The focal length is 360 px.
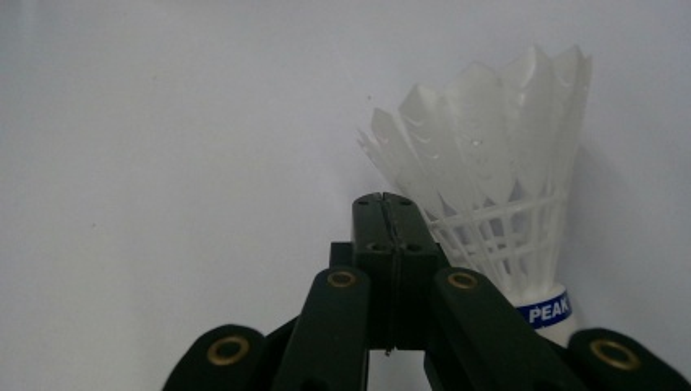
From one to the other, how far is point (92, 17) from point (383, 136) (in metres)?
0.185

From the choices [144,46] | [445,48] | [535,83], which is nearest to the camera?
[535,83]

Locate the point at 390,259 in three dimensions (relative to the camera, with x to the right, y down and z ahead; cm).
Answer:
(0.9, 1.3, 7.3)

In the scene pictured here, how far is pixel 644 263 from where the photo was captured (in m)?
0.111

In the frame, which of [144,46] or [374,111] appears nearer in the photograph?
[374,111]

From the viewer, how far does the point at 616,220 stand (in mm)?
116

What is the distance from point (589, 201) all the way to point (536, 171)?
0.044 metres

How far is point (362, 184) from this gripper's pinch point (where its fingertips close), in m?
0.024

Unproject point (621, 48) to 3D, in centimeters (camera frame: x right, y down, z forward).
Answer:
(10.9, -5.8, 13.8)

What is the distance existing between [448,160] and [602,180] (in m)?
0.064

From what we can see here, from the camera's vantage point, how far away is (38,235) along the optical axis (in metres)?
0.148

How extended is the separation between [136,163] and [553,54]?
180mm

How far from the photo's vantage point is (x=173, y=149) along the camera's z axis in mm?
153

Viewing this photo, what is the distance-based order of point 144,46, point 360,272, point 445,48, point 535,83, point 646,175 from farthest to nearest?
point 144,46 > point 445,48 > point 646,175 > point 535,83 > point 360,272

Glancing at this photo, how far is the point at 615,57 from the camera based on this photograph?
0.137m

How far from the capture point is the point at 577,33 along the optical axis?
0.143m

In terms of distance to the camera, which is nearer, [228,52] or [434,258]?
[434,258]

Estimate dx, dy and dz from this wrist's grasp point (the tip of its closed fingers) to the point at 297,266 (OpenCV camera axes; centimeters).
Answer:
(-2.6, 1.9, 1.4)

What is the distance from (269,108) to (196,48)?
2.21 inches

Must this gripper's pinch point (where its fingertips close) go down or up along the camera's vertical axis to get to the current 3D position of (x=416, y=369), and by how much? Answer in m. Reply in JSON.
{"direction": "down", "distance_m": 0.044}

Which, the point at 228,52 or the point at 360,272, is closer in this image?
the point at 360,272

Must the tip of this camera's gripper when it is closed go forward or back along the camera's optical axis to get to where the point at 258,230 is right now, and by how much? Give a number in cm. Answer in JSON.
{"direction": "forward", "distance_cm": 2.1}

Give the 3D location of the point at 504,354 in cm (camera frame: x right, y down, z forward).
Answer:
(2.2, 2.2, 5.0)

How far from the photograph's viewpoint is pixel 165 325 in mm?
126

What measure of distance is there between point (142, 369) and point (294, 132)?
10.2cm

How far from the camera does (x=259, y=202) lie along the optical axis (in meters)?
0.137

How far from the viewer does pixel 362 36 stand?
159 mm
